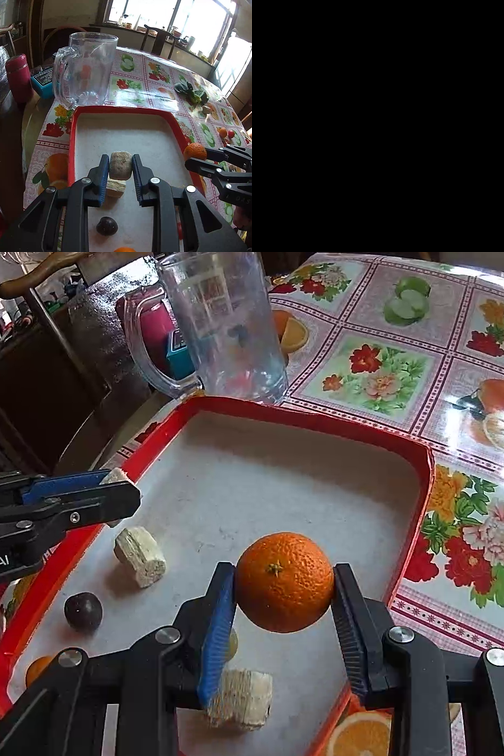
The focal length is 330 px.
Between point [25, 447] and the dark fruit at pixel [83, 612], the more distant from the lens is point [25, 447].
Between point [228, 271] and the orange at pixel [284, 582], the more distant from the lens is point [228, 271].
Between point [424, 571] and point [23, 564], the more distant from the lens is point [424, 571].
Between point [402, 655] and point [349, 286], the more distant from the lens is point [349, 286].
